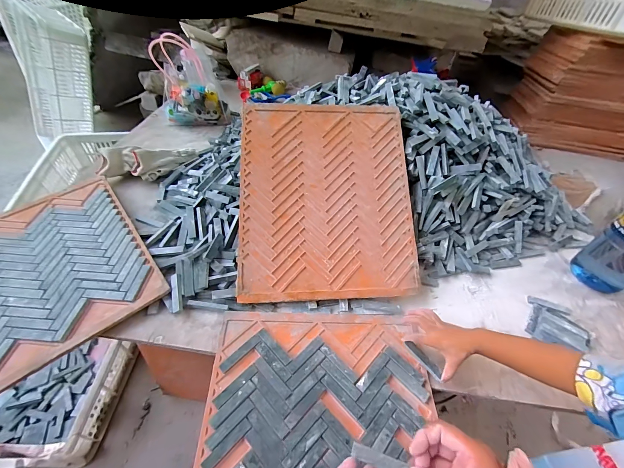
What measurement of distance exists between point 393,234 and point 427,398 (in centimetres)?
24.6

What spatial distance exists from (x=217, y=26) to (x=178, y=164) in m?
0.76

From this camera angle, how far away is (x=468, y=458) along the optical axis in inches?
10.29

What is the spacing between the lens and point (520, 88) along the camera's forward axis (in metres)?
0.97

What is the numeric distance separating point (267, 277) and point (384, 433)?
26.3cm

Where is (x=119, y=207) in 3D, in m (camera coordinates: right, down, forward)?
(-0.369, -0.052, 0.539)

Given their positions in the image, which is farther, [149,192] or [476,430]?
[476,430]

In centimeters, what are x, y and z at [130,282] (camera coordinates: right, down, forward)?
(-28.4, 7.6, 44.0)

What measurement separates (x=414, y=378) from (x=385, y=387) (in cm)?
4.4

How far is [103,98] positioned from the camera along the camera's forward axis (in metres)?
1.45

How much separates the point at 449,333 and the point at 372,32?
3.089 ft

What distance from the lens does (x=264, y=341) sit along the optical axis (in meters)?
0.42

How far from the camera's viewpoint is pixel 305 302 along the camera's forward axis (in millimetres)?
462

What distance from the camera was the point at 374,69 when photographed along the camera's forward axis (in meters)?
1.08

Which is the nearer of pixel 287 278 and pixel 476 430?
pixel 287 278

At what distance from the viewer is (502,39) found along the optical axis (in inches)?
42.55

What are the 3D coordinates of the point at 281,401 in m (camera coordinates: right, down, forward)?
(-0.040, 0.221, 0.372)

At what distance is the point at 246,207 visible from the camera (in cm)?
47.9

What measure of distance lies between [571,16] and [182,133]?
108.4cm

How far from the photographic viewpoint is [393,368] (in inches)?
15.84

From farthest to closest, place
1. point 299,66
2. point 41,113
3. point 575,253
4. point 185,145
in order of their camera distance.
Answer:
1. point 41,113
2. point 299,66
3. point 185,145
4. point 575,253

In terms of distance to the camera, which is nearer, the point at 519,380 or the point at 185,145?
the point at 519,380

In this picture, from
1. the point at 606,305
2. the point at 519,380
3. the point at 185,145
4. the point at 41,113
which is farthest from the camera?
the point at 41,113
